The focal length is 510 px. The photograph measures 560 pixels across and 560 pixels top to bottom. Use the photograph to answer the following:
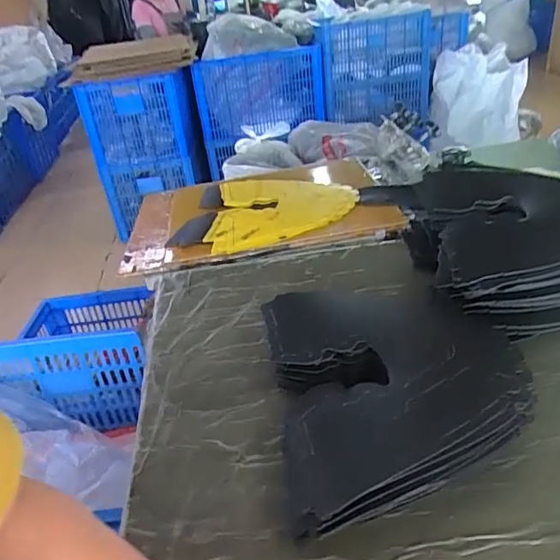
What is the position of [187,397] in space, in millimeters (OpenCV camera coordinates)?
(-97, 123, 530)

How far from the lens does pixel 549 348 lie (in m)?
0.546

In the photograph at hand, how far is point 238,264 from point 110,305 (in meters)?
0.777

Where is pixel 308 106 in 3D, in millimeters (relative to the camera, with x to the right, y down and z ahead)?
(141, -854, 2494)

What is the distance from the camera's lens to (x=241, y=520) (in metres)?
0.416

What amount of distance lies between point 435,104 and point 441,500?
2631 millimetres

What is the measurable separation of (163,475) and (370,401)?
0.651 feet

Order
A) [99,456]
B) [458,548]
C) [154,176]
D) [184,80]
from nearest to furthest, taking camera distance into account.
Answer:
[458,548], [99,456], [184,80], [154,176]

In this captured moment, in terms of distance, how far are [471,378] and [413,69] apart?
2348 millimetres

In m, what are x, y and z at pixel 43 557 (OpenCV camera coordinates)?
(-0.148, 0.174, 0.318)

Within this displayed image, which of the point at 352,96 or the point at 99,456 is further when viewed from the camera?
the point at 352,96

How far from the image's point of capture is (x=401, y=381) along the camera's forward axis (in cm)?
43.7

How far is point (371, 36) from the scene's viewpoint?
7.308 ft

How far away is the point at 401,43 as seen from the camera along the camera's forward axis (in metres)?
2.296

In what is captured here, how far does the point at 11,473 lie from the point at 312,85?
2.320m

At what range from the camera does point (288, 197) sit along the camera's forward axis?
94.4 centimetres

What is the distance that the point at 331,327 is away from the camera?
0.505m

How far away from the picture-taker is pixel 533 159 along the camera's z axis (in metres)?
1.069

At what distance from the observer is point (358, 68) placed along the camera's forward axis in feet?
7.582

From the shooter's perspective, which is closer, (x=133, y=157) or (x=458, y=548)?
(x=458, y=548)

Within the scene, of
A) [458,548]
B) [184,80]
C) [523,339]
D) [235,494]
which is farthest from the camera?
[184,80]

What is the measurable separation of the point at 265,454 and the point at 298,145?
1.094 metres
